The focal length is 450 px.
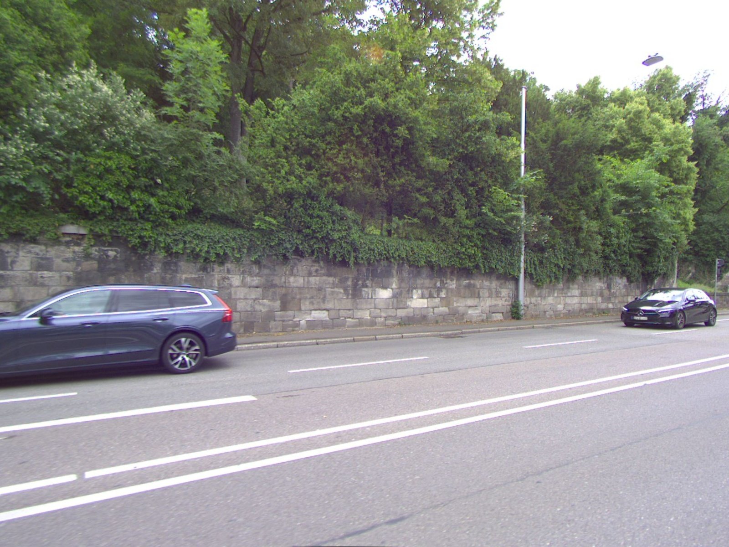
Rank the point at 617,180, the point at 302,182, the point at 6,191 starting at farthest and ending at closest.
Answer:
the point at 617,180, the point at 302,182, the point at 6,191

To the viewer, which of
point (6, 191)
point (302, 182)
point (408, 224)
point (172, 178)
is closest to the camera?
point (6, 191)

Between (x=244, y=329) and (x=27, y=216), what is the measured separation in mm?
5420

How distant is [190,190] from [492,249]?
10.9 m

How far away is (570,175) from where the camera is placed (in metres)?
19.4

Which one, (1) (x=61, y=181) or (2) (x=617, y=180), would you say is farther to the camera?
(2) (x=617, y=180)

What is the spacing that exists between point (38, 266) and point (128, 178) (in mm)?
2573

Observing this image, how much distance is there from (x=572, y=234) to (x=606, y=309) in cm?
427

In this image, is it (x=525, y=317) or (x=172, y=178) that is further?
(x=525, y=317)

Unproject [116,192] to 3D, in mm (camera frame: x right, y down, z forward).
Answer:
(-5505, -1734, 9756)

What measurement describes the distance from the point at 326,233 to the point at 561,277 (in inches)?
470

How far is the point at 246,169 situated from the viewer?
1206cm

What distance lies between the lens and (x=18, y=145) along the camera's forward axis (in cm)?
867

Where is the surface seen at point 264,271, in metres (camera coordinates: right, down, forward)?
(-2.71, -0.04, 12.05)

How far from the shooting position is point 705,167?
1511 inches

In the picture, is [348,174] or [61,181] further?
[348,174]

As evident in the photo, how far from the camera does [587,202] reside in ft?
64.5

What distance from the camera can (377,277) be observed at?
46.6 feet

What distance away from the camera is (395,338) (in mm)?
11670

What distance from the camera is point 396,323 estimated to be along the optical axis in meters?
14.0

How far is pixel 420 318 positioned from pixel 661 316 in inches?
343

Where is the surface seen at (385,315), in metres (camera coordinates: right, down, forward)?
(0.67, 1.29, 14.31)

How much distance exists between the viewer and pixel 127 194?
32.4ft
